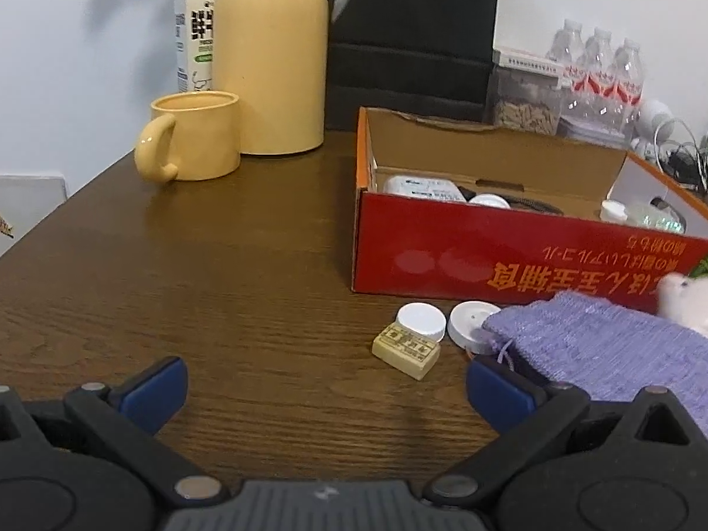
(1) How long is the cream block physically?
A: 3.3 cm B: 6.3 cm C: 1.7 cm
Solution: A
